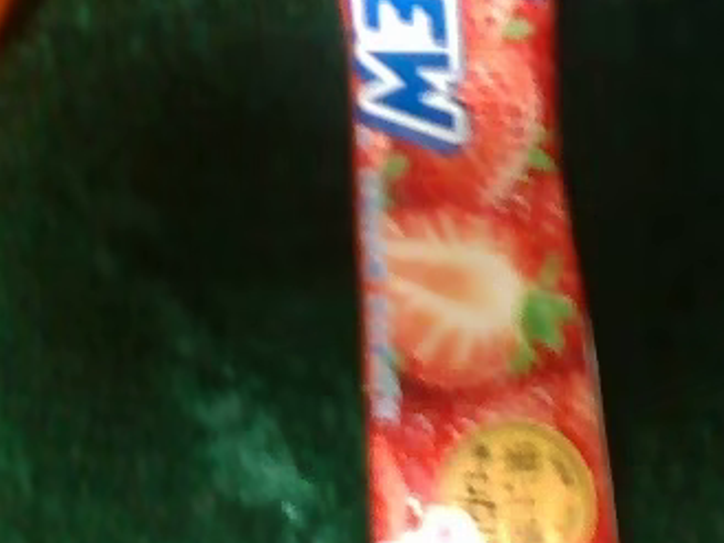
how far between pixel <511, 205> and the Hi-Chew strawberry pack seen at <463, 214> 0.6 cm
Looking at this photo, what's the depth of the Hi-Chew strawberry pack seen at <463, 214>? 16.2 cm
Tell me the distance between the camera and pixel <511, 205>. 16.2 cm
i need the depth for pixel <698, 497> 18.1 cm
Find which of pixel <403, 462> and pixel <27, 104> lies farther from the camera. pixel <27, 104>
Report the depth value at pixel <5, 86>. 18.7 cm
